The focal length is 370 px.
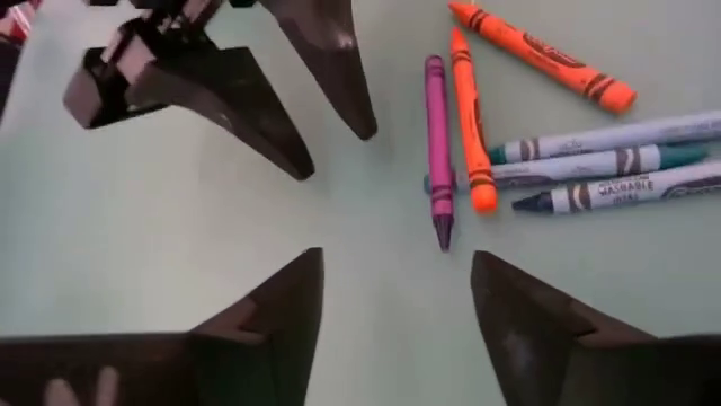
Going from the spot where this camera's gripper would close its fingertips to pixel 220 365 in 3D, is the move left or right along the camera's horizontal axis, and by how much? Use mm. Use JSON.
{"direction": "left", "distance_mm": 27}

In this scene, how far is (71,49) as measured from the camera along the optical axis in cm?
43.0

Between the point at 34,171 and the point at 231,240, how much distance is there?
33.0 centimetres

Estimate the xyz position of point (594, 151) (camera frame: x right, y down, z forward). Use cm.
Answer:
(8.1, -1.8, 12.5)

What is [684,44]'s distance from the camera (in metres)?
0.12

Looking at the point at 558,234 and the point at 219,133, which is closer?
the point at 558,234

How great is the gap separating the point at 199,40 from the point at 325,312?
13.6 cm

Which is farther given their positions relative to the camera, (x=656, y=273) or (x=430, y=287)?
(x=430, y=287)

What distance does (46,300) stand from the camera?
29.8 centimetres

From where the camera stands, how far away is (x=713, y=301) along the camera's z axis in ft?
0.34

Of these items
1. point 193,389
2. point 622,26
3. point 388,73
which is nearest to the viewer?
point 193,389

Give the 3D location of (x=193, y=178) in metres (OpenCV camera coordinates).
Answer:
(-0.112, -0.017, 0.245)

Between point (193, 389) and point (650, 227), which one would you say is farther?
point (650, 227)

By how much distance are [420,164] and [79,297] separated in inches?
11.04

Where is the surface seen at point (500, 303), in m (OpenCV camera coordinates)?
(0.033, 0.023, 0.086)

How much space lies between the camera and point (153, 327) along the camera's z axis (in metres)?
0.22

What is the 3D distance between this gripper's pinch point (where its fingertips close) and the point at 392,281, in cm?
4.8

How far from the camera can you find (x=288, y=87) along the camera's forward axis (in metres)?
0.22

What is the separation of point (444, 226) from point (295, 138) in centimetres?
7.9

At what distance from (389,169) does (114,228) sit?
0.758ft

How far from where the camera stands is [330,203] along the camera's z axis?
0.18m

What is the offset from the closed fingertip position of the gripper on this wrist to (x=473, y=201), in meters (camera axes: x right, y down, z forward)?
(0.031, -0.020, 0.022)

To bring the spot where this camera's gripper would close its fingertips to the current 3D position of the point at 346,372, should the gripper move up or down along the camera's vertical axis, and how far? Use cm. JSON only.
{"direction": "down", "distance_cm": 5.3}

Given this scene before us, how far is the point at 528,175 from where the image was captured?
0.431 feet

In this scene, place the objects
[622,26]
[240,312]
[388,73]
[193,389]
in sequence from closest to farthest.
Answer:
[193,389]
[240,312]
[622,26]
[388,73]

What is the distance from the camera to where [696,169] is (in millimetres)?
108
